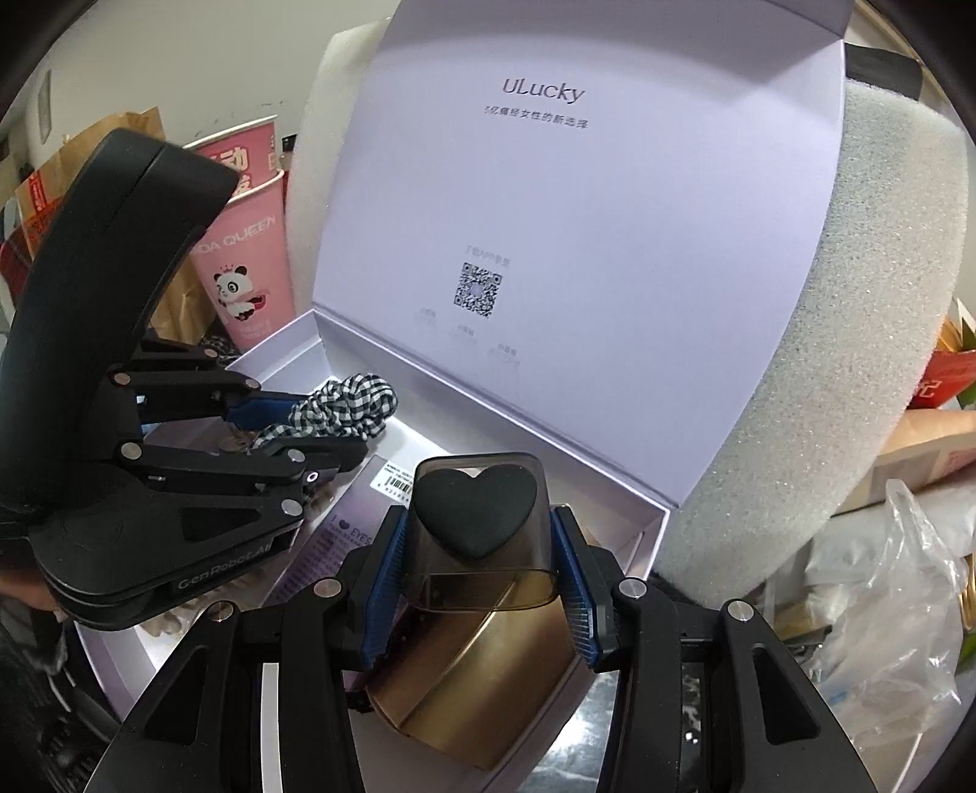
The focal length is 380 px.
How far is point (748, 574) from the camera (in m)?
0.126
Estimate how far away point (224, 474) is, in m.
0.093
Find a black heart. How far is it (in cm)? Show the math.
Pixel: (473, 516)
Endpoints: (418, 517), (532, 508)
Size in the image = √((532 - 418)² + (517 - 508)²) = 114 px
Physical size ≈ 3.2 cm
Depth = focal length · physical size / size in the image = 380 · 3.2 / 114 = 10.7 cm
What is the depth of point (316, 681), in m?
0.049
